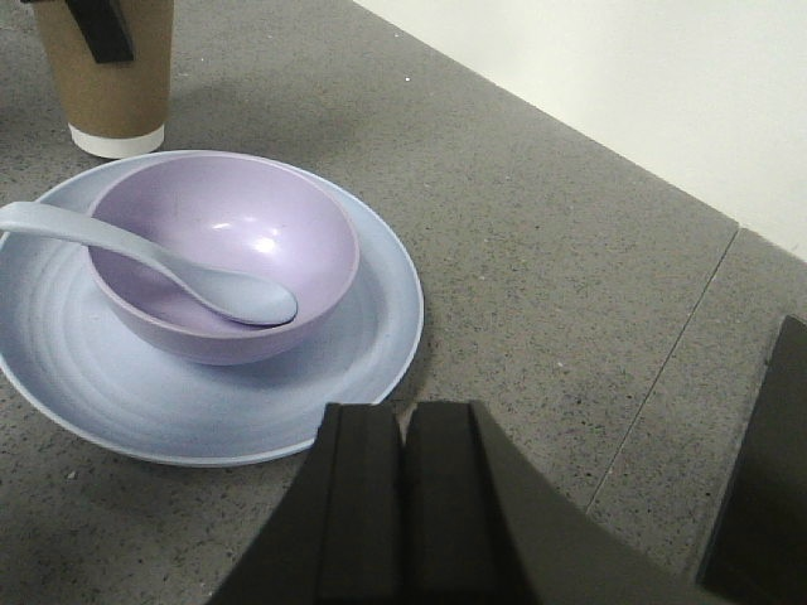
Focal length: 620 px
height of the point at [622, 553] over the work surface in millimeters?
Its height is 220 mm.
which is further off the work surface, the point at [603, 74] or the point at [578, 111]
The point at [603, 74] is higher.
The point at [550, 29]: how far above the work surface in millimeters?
It's 75 mm up.
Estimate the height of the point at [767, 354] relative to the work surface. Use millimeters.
It's 0 mm up.
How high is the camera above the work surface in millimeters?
The camera is at 284 mm.
